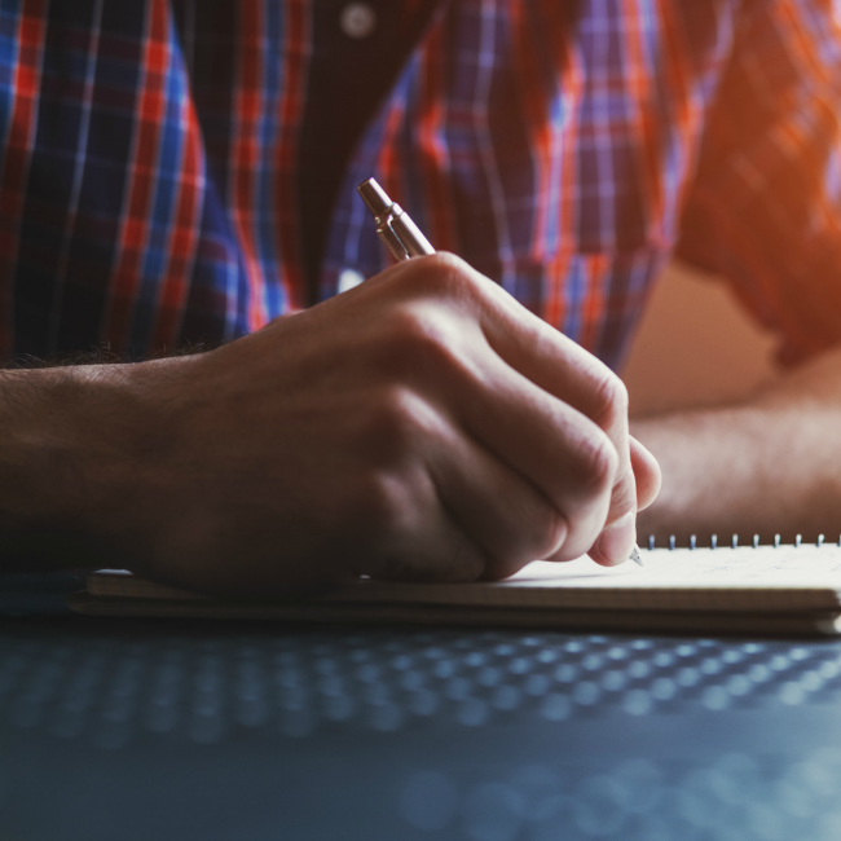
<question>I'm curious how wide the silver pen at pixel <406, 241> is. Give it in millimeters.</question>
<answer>Best guess: 10 mm.</answer>
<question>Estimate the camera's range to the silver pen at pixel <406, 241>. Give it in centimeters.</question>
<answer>It's about 33.9 cm away.</answer>
